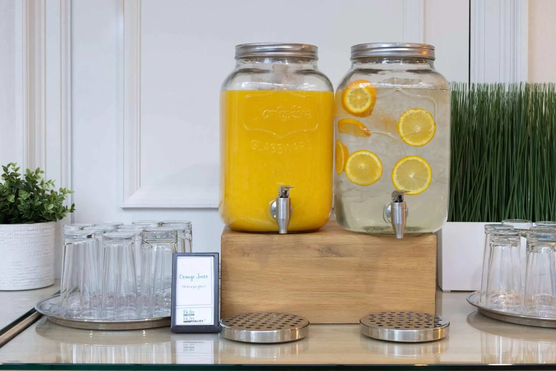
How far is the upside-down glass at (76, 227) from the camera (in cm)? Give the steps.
Opposite edges: (62, 229), (92, 224)
True size ≈ 5.0 cm
Size in the image = √((92 − 62)² + (229 − 224)²) = 30 px
Focal length ≈ 1240 px
Depth = focal length × true size ÷ size in the image = 1240 × 5.0 ÷ 30 = 206.7 cm
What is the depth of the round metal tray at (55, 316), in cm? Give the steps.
Opposite edges: (38, 302), (164, 326)
True size ≈ 20.6 cm
Size in the image = √((164 − 38)² + (326 − 302)²) = 128 px
Depth = focal length × true size ÷ size in the image = 1240 × 20.6 ÷ 128 = 199.6 cm
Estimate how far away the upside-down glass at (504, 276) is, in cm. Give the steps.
Opposite edges: (504, 230), (504, 310)
True size ≈ 13.5 cm
Size in the image = 310 − 230 = 80 px
Depth = focal length × true size ÷ size in the image = 1240 × 13.5 ÷ 80 = 209.2 cm
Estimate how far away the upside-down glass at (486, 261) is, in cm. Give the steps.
Opposite edges: (509, 224), (480, 304)
True size ≈ 14.5 cm
Size in the image = √((509 − 480)² + (304 − 224)²) = 85 px
Depth = focal length × true size ÷ size in the image = 1240 × 14.5 ÷ 85 = 211.5 cm
